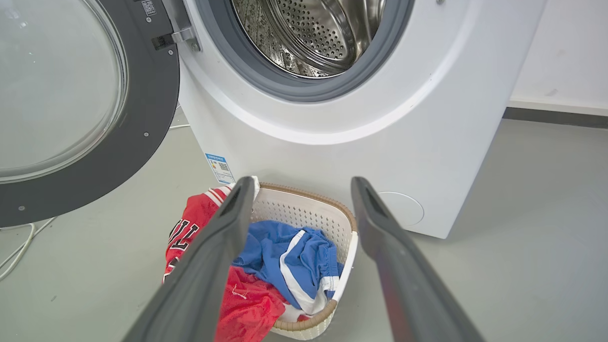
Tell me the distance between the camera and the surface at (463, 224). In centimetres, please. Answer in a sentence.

Its depth is about 58 cm.

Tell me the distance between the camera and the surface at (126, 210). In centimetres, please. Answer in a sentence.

Its depth is about 76 cm.

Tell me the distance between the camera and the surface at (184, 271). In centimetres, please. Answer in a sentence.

Its depth is about 7 cm.

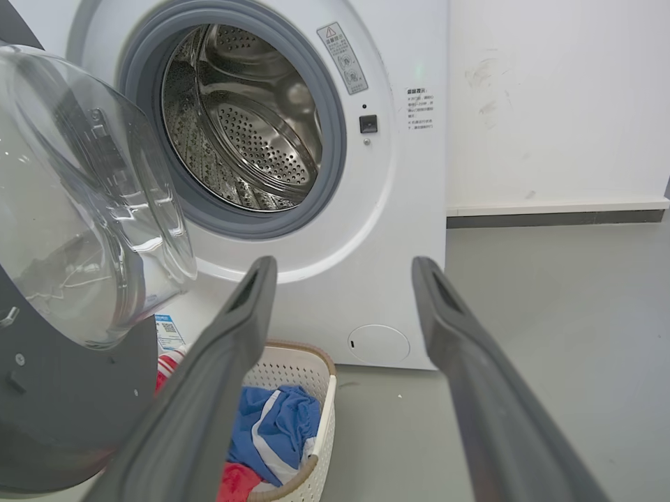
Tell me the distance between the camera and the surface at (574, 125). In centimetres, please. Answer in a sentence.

Its depth is about 89 cm.

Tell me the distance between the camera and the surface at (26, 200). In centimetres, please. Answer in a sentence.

Its depth is about 22 cm.

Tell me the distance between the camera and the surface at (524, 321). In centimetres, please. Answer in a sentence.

Its depth is about 75 cm.

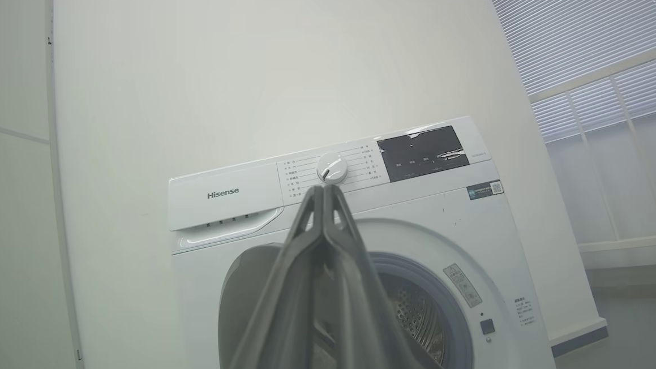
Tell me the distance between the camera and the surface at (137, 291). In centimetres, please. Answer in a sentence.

Its depth is about 105 cm.

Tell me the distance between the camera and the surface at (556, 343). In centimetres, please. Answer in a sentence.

Its depth is about 101 cm.

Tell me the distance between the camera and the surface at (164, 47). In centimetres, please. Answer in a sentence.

Its depth is about 118 cm.

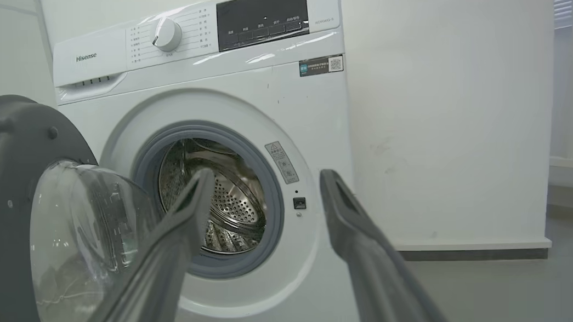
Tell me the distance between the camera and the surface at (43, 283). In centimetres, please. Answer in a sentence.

Its depth is about 22 cm.

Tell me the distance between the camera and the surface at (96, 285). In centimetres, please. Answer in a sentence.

Its depth is about 27 cm.

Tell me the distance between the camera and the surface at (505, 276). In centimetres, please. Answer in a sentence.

Its depth is about 94 cm.

